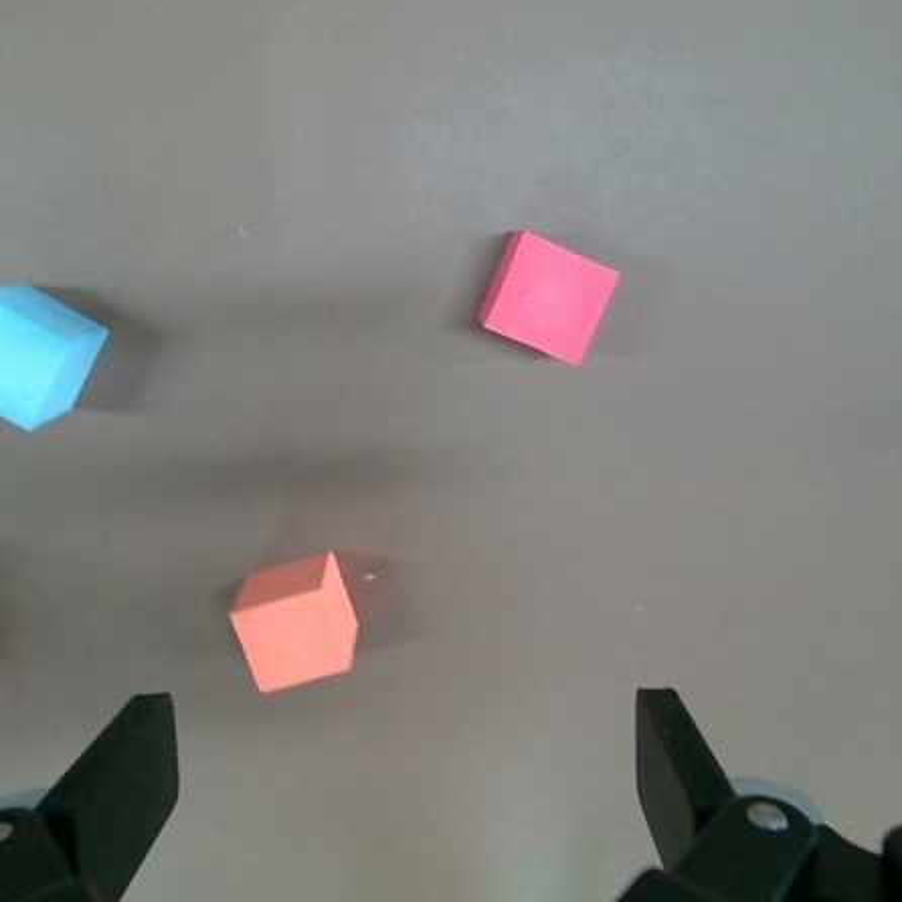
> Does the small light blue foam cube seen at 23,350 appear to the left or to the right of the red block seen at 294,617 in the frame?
left
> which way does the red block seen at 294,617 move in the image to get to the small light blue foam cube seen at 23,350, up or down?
up
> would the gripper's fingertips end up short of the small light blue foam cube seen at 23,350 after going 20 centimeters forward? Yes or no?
Yes
